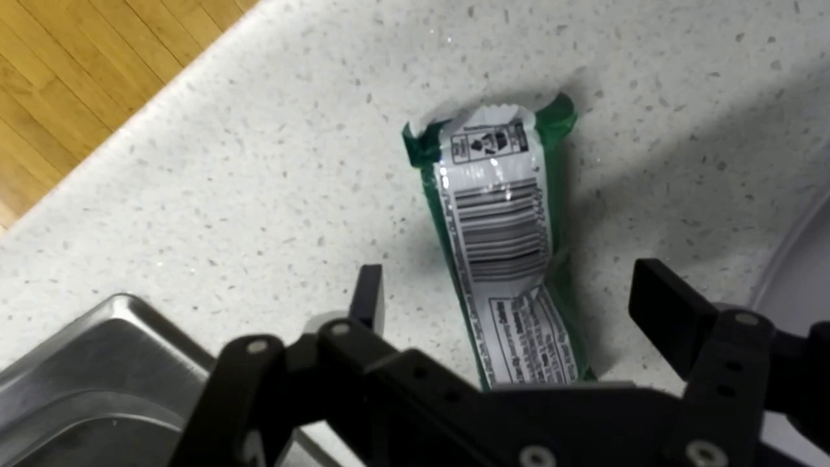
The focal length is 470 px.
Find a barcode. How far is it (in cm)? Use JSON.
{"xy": [500, 211], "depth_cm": 14.3}
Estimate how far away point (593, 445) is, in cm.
7.9
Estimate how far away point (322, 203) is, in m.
0.17
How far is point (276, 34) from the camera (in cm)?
14.9
